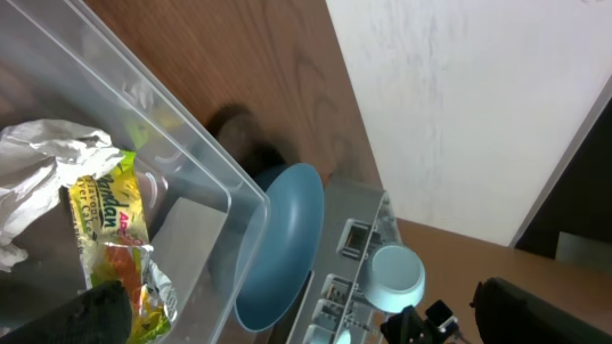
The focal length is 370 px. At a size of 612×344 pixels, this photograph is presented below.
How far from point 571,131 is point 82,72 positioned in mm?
652

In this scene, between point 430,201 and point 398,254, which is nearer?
point 398,254

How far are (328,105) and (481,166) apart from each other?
374 millimetres

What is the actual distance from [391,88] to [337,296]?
0.35m

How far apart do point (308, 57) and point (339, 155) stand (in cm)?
23.0

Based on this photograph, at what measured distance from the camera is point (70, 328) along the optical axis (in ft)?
0.23

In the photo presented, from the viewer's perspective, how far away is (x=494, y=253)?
1.12m

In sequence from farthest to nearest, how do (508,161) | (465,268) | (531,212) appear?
1. (465,268)
2. (531,212)
3. (508,161)

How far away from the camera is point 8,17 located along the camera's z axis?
0.16m

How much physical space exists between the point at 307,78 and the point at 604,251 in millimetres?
1042

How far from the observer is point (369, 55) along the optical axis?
577 millimetres

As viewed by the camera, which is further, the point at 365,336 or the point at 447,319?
the point at 365,336

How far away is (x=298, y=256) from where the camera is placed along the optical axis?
52.1 cm

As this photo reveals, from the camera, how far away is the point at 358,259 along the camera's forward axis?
0.59 meters

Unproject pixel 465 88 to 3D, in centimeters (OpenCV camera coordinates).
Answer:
(24.4, -12.8, 56.6)

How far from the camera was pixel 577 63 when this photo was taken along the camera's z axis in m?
0.46

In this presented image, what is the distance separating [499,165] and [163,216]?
655 millimetres

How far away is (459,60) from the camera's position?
1.712 feet

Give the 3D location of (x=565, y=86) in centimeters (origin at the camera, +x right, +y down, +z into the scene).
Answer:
(34.7, -11.5, 49.4)

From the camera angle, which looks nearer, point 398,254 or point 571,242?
point 398,254

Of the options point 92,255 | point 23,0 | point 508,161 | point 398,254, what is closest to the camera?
point 23,0

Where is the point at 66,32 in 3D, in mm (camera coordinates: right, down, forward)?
(-100, -58, 151)

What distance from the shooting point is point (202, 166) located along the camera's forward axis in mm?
251
